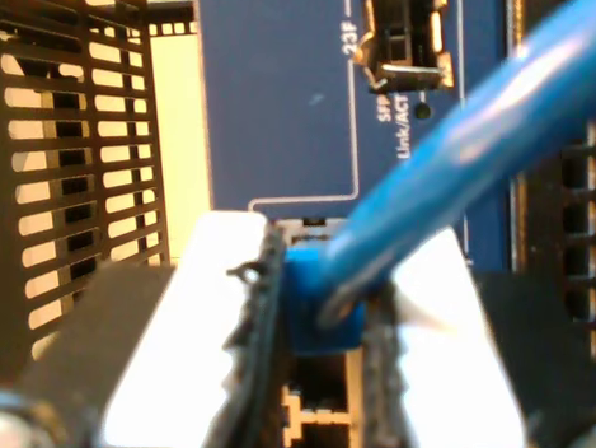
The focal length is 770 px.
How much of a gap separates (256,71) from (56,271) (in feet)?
0.972

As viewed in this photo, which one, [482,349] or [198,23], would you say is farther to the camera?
[198,23]

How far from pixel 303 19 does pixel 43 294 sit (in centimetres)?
29.3

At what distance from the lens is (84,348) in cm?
7.7

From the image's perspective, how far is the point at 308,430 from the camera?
119 millimetres

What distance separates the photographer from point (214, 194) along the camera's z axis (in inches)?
4.59

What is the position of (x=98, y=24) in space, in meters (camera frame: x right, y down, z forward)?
(-0.113, -0.113, 0.455)

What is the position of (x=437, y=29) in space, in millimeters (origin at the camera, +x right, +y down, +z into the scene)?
(20, -27, 108)

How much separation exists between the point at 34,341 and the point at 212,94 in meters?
0.278

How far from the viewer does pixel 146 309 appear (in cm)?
8.4

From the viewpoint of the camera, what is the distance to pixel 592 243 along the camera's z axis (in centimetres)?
9.7

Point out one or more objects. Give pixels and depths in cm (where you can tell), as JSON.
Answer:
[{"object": "blue network switch", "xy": [275, 75], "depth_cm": 11.3}, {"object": "cable", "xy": [541, 75]}]

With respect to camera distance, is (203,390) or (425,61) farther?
(425,61)

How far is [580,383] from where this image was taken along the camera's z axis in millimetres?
69

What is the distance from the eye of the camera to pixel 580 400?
0.218 feet

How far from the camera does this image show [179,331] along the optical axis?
0.263 ft

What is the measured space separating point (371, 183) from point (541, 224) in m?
0.026

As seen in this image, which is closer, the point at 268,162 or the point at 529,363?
the point at 529,363
